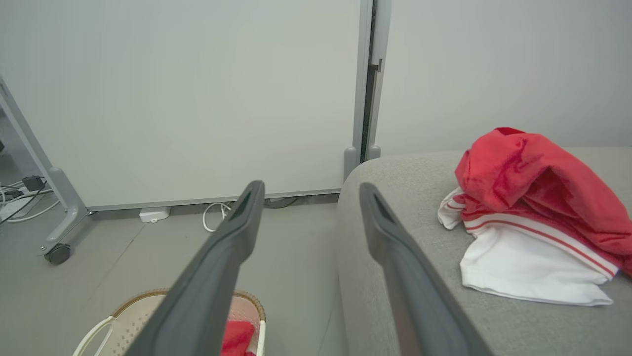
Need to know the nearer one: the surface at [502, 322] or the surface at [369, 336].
The surface at [502, 322]
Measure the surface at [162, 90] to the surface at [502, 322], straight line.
Approximately 80.8 cm
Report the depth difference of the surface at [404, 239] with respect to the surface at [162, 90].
Approximately -56.5 cm
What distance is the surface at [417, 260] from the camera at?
Approximately 6.8 cm
